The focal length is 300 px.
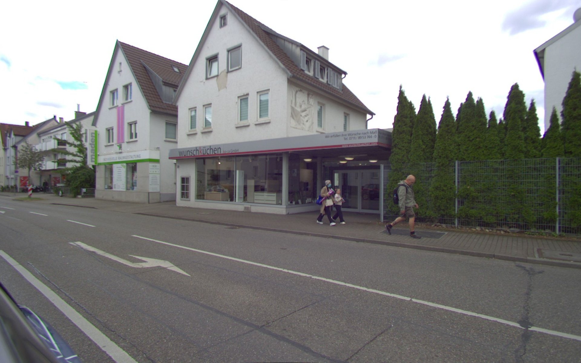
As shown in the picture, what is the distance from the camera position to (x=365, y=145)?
12239 millimetres

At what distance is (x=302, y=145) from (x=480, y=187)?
21.4 feet

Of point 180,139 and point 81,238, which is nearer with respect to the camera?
point 81,238

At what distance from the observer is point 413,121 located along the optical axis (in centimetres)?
1093

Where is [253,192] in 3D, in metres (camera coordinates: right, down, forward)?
(-2.04, 0.74, 18.86)

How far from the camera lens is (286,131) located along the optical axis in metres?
14.0

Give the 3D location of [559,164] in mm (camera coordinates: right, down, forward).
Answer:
(7466, -426, 8242)

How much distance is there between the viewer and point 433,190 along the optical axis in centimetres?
1003

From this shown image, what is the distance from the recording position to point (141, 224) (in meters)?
11.2

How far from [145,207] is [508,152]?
18.0m

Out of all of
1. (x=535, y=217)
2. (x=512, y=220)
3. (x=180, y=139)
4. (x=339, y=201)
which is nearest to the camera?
(x=535, y=217)

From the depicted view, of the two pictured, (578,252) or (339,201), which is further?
(339,201)

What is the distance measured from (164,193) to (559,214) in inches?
867

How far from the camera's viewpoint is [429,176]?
10.3 metres

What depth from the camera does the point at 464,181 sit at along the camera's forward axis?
951 centimetres

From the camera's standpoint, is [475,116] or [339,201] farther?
[339,201]

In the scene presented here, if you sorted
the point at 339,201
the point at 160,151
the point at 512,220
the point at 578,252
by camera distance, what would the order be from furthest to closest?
1. the point at 160,151
2. the point at 339,201
3. the point at 512,220
4. the point at 578,252

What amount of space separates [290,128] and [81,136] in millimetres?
35073

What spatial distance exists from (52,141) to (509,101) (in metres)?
50.1

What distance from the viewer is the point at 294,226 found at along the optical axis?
10.3m

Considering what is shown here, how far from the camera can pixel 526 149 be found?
869cm

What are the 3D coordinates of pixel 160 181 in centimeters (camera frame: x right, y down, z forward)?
(-936, 10, 2252)

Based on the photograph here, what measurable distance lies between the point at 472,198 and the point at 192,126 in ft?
50.9
